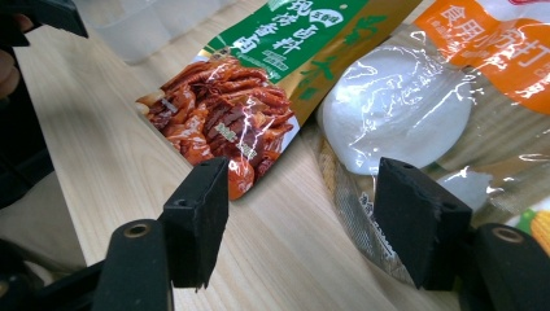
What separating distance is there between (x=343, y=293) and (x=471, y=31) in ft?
0.551

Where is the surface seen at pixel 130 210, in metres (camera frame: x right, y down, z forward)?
(-0.107, 0.041, 0.207)

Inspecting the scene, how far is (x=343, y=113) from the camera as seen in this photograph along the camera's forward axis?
6.80 inches

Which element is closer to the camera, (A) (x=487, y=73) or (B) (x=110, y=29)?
(A) (x=487, y=73)

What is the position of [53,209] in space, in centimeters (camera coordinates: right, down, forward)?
(-26.3, 6.4, 33.3)

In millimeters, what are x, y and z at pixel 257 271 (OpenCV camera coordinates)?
(-10, 68, 164)

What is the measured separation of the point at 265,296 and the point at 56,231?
29.7 centimetres

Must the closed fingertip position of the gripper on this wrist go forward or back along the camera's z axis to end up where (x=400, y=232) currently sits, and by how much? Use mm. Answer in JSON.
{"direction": "back", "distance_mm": 28}

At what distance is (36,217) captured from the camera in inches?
13.03

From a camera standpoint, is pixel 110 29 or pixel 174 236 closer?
pixel 174 236

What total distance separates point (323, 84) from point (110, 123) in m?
0.206

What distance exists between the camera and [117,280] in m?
0.051

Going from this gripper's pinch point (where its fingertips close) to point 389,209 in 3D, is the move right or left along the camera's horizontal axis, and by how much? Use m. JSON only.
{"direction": "right", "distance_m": 0.028}

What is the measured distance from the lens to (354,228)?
15.9cm

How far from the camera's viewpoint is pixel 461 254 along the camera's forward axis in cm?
6.7

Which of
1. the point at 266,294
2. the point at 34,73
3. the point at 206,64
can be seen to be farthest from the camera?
the point at 34,73

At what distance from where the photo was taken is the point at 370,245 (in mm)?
149

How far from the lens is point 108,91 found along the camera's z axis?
308 mm

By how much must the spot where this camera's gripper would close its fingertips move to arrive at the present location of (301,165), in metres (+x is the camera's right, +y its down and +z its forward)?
(0.010, 0.000, 0.090)

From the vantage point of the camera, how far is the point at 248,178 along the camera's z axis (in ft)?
0.634

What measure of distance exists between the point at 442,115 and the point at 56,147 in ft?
1.052

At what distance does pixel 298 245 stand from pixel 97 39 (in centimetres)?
40.0

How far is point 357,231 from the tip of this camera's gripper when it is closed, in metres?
0.069

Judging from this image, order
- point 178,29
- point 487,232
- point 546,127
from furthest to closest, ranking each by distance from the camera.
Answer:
point 178,29 → point 546,127 → point 487,232

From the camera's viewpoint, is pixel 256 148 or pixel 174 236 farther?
pixel 256 148

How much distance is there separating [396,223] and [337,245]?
0.276 feet

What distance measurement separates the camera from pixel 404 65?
166 millimetres
